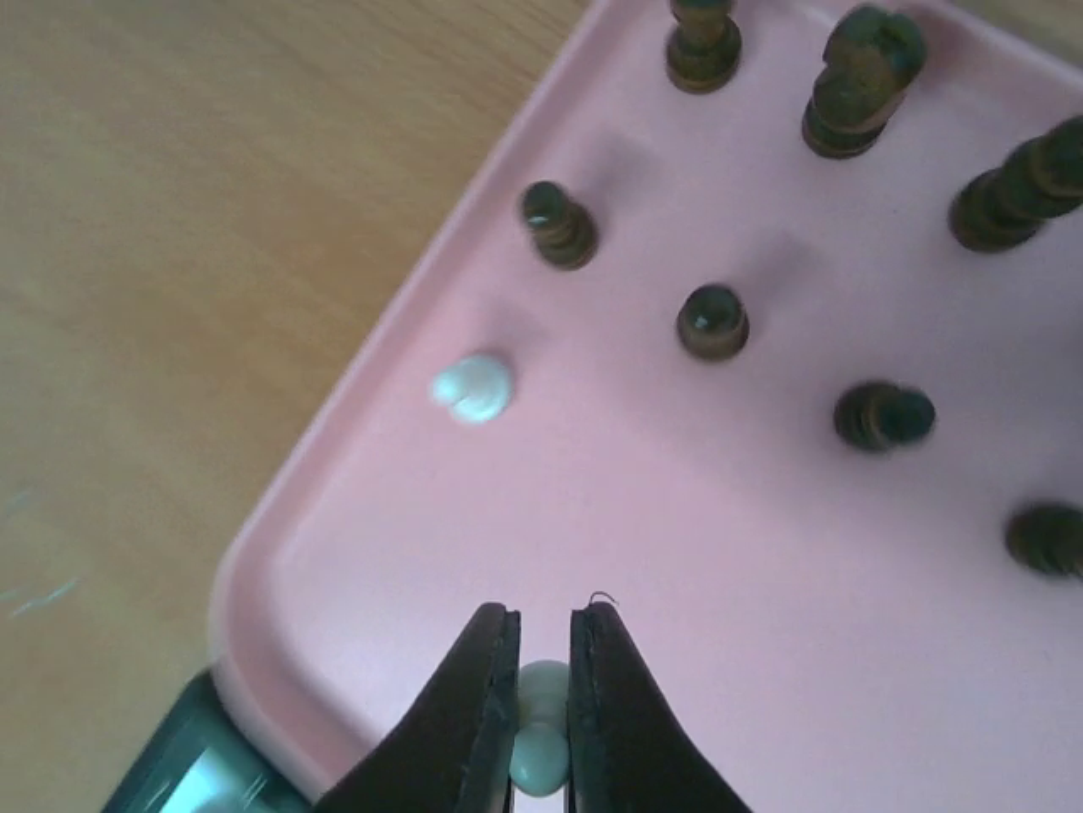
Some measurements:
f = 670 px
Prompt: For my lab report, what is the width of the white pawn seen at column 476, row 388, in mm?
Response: 18 mm

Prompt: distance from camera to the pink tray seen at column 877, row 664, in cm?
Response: About 14.2 cm.

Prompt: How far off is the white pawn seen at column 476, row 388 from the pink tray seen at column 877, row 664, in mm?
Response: Close to 108 mm.

